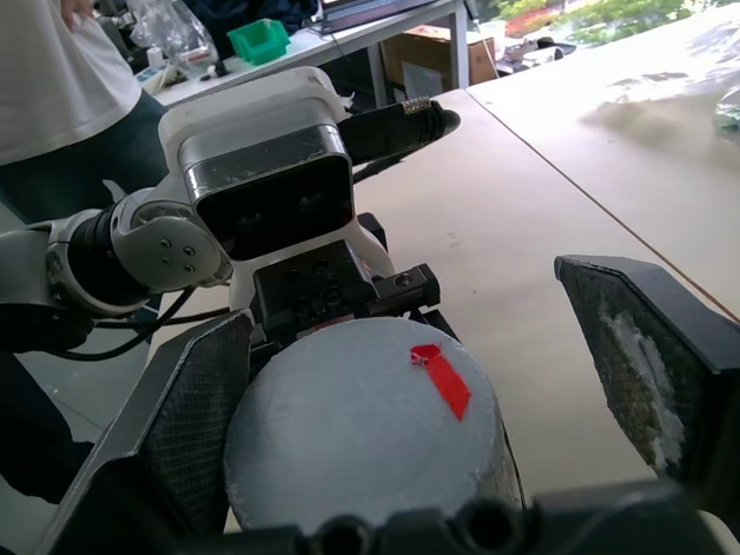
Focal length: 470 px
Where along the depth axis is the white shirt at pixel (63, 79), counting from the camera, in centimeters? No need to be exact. I'd say 90 centimeters.
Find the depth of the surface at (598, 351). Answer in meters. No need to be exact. 0.09 meters from the camera.
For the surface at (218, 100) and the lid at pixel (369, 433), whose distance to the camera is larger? Probably the surface at (218, 100).
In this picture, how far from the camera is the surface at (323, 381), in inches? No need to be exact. It's roughly 3 inches from the lens.
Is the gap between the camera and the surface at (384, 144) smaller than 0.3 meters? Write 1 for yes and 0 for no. 1
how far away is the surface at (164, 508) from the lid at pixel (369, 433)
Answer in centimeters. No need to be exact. I'd say 3 centimeters.
